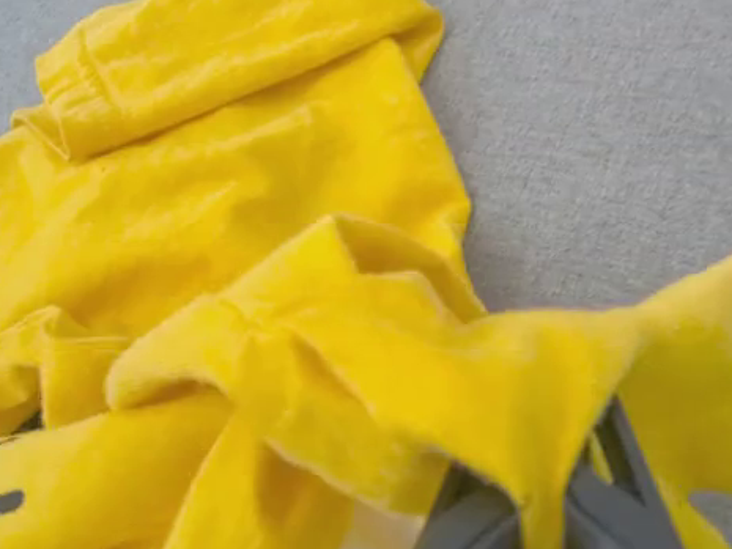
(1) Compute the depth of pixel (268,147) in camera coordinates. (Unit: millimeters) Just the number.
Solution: 243
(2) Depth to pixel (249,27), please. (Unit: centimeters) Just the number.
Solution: 27.6
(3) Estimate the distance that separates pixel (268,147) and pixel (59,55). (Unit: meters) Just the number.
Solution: 0.093
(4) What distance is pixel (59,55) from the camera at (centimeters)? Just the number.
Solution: 28.9
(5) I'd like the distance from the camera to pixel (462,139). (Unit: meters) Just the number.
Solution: 0.261
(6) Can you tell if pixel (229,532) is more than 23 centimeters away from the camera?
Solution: no
